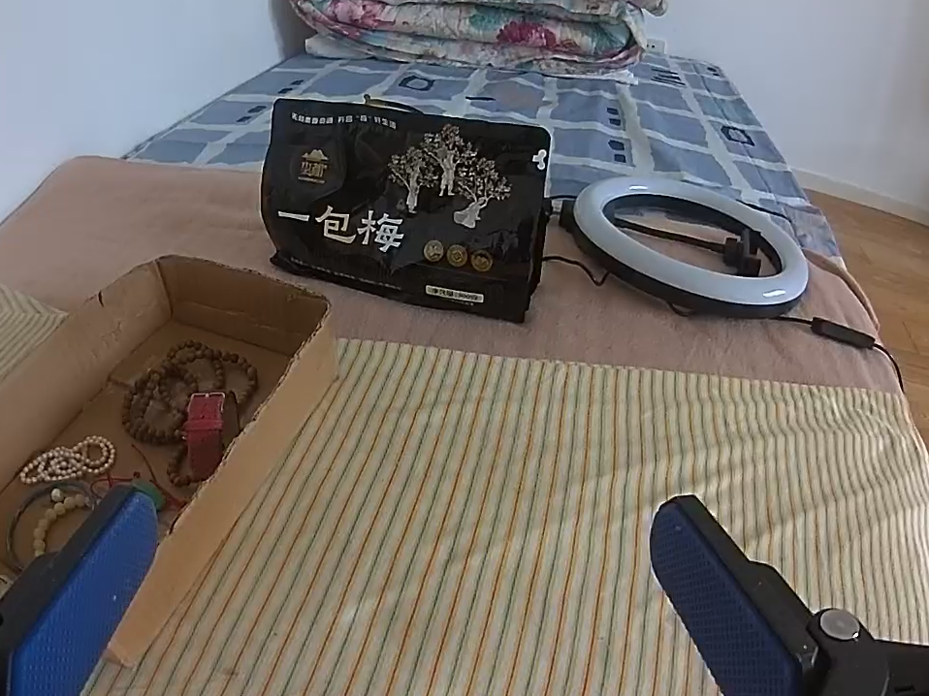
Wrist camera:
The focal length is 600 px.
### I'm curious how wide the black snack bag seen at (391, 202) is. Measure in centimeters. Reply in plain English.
That'd be about 15.2 cm.

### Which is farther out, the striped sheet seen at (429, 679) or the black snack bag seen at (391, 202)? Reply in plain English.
Farther: the black snack bag

